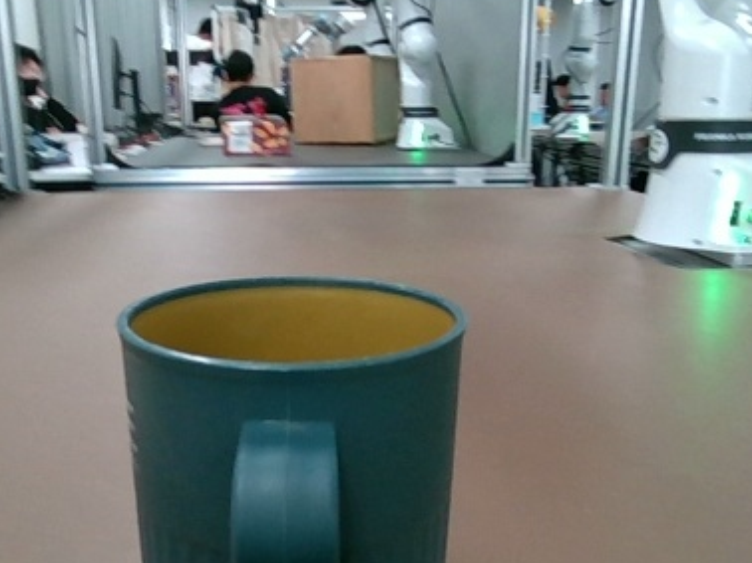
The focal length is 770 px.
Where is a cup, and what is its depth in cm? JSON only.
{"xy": [291, 400], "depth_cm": 14.1}
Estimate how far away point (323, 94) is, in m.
2.97
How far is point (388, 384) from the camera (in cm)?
14.5
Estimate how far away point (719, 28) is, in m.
0.80
